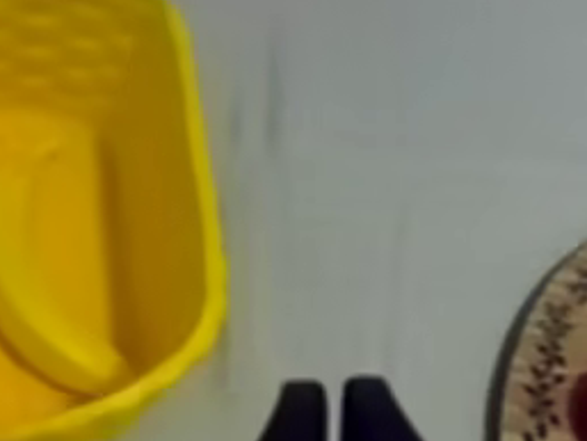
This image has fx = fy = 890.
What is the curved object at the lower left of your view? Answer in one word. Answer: Banana
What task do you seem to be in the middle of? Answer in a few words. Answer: Moving items between containers
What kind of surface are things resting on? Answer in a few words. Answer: A plain pale grey surface
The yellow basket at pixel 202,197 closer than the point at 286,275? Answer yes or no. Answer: Yes.
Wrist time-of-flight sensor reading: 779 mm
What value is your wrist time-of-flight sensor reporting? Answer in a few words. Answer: 779 mm
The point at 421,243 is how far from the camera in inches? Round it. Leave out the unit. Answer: 20
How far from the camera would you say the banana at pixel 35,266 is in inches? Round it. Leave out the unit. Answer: 18
